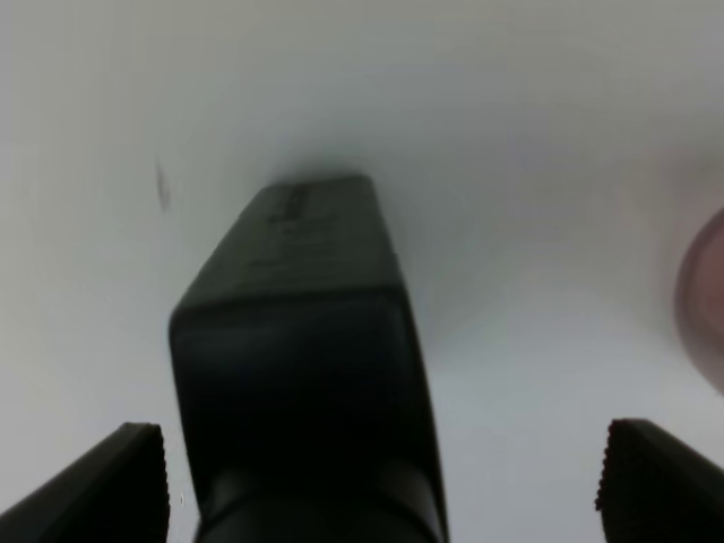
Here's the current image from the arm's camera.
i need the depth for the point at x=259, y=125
about 18.1 cm
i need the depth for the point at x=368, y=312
about 9.7 cm
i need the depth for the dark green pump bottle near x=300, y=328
about 9.7 cm
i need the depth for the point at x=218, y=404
about 10.0 cm
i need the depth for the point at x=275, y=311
about 9.7 cm
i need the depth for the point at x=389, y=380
about 10.0 cm
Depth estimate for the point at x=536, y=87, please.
about 18.2 cm
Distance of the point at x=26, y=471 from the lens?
about 20.7 cm
